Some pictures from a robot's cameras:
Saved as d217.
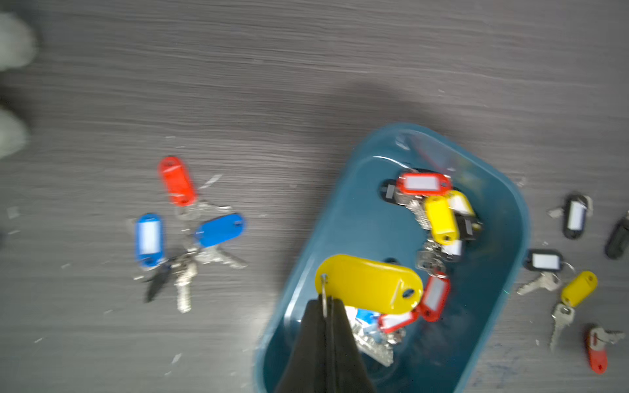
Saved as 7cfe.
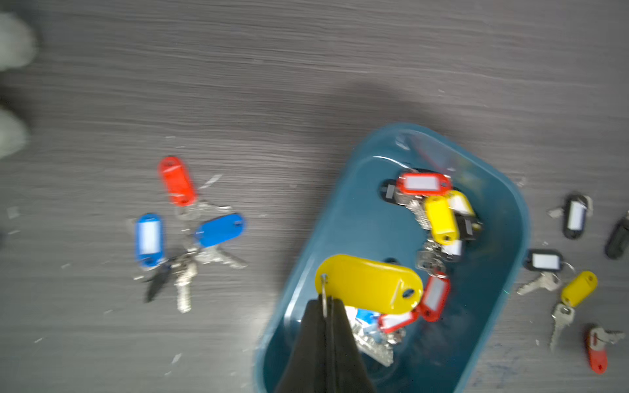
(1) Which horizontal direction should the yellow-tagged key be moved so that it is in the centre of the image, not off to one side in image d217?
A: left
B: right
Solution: A
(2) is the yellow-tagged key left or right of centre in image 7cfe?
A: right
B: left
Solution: A
